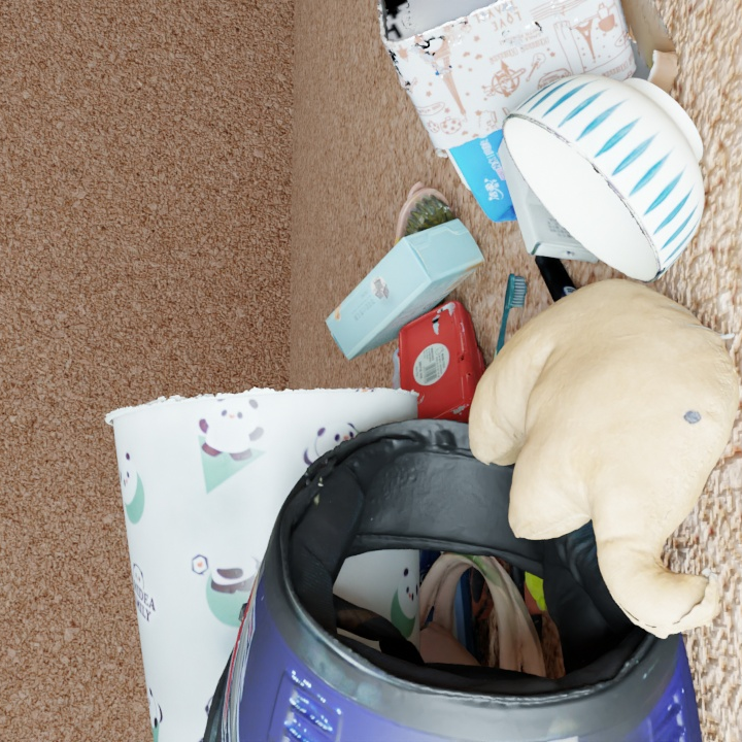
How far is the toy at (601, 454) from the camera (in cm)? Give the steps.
Edges: (639, 282), (641, 628)
Physical span ~ 17.2 cm
Span in the image = sqrt((641 - 639)**2 + (628 - 282)**2) = 346 px
Focal length ~ 950 px
Depth = focal length * physical span / span in the image = 950 * 17.2 / 346 = 47.2 cm
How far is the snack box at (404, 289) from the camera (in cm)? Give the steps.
Edges: (338, 346), (468, 228)
Physical span ~ 17.0 cm
Span in the image = sqrt((468 - 338)**2 + (346 - 228)**2) = 176 px
Depth = focal length * physical span / span in the image = 950 * 17.0 / 176 = 91.8 cm
